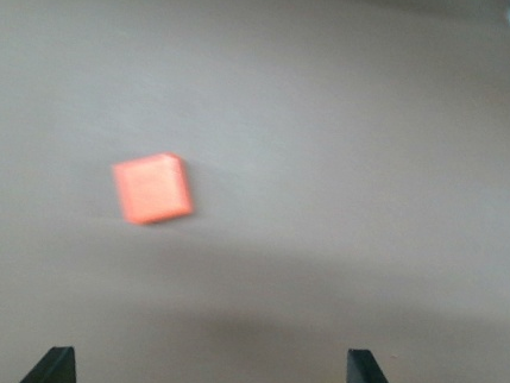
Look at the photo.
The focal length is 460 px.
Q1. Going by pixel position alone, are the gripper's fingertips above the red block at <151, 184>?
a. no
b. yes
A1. a

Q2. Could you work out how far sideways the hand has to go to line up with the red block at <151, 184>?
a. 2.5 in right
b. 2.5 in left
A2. b

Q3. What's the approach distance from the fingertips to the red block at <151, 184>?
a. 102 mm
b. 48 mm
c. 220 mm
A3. c

